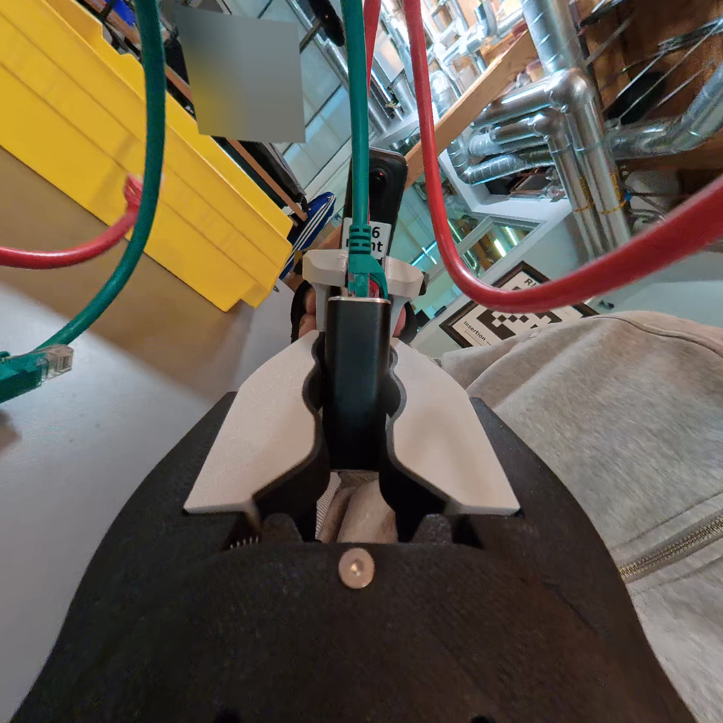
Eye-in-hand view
the grey desk at (77, 450) distance to camera ... 12.9cm.
the point at (386, 59) farther than the point at (128, 490) by ... 394.1cm.
the point at (202, 491) camera distance ... 6.6cm.
farther one between the point at (453, 535) and the point at (464, 98) ... The point at (464, 98).
distance camera to the point at (310, 354) ... 11.2cm.
